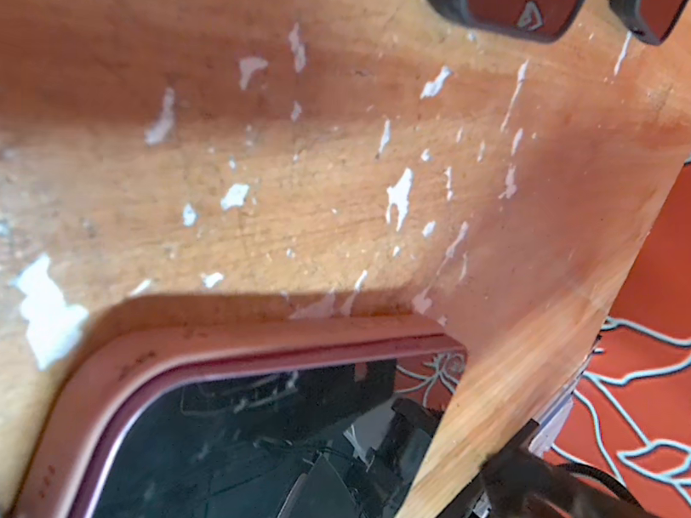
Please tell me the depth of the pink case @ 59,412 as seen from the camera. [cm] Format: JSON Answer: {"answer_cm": 9.3}
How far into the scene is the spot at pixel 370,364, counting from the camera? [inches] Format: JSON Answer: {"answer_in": 6.1}
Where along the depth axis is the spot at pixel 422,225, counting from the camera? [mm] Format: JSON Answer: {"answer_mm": 177}
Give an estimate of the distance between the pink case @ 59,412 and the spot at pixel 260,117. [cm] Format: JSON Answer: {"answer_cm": 5.8}
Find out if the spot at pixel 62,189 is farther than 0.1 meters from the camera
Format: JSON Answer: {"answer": false}
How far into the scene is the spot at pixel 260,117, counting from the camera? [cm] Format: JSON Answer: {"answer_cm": 10.0}
